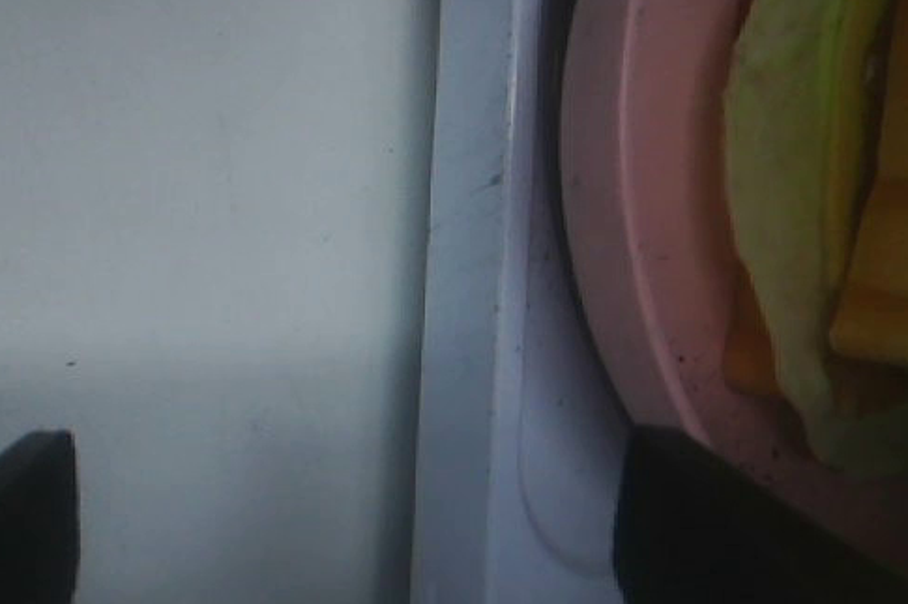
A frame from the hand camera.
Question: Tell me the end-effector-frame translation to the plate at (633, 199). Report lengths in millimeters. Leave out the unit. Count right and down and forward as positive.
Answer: [53, -20, 61]

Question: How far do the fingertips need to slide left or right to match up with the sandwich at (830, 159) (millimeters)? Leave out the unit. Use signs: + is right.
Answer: 113

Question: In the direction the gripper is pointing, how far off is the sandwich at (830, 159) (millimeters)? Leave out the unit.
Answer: 108

